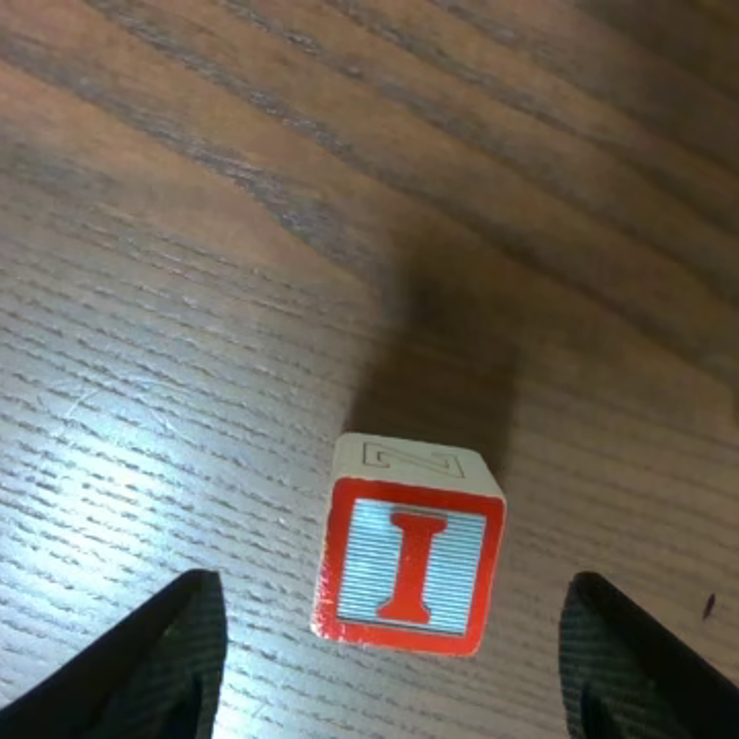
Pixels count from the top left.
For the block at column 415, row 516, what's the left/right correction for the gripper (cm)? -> Right: 0.6 cm
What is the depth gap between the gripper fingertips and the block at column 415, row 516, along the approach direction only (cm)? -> 1.9 cm
